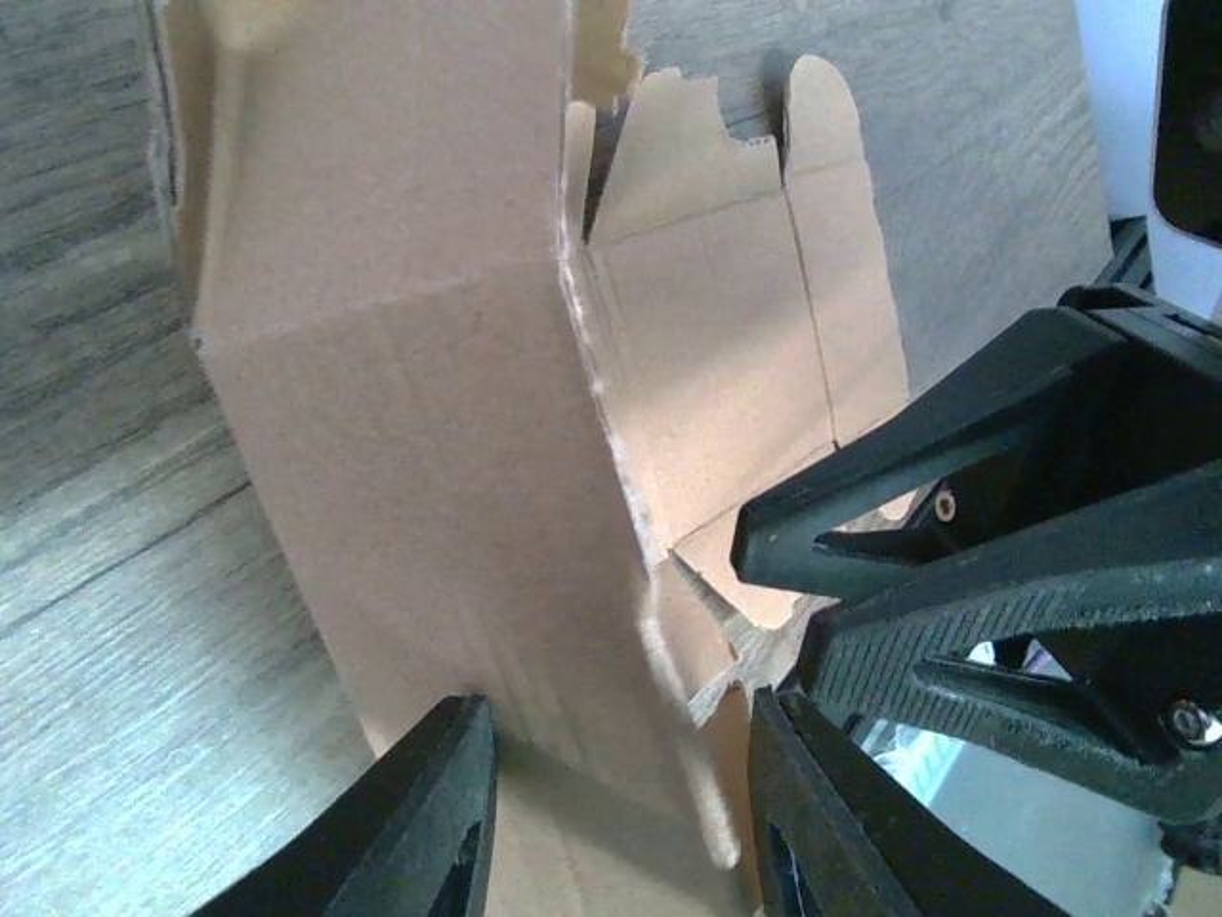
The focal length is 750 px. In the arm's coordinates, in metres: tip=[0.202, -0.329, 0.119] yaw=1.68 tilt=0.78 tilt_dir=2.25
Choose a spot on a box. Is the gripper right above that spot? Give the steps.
Box: pixel (506, 425)
Spot straight below the gripper: (623, 737)
Gap right in the picture ≈ -0.021 m
Gap up in the picture ≈ 0.040 m
Picture right, in the arm's axes = (cos(yaw), sin(yaw)) = (cos(1.68), sin(1.68)) = (-0.109, 0.994)
Picture up, in the arm's axes = (-sin(yaw), cos(yaw)) = (-0.994, -0.109)
Move = gap right · picture right + gap up · picture up = -0.021 · (-0.109, 0.994) + 0.040 · (-0.994, -0.109) = (-0.037, -0.025) m
Goal = tip + move = (0.202, -0.329) + (-0.037, -0.025) = (0.165, -0.354) m
Distance to move = √((-0.037)² + (-0.025)²) = 0.045 m
Lined up (within 0.02 m)? 0.045 ≥ 0.02, so no
